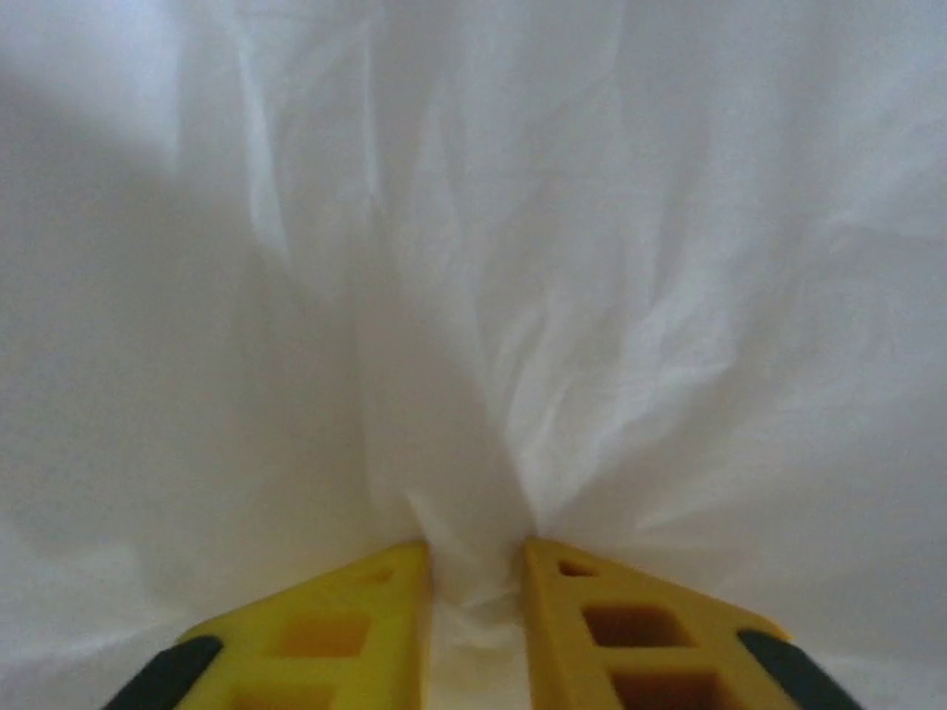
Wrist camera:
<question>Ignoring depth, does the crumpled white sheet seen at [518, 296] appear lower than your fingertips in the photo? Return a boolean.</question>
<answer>False</answer>
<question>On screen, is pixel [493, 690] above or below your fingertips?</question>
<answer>Below</answer>
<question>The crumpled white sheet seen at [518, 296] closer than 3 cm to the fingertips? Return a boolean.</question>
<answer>False</answer>
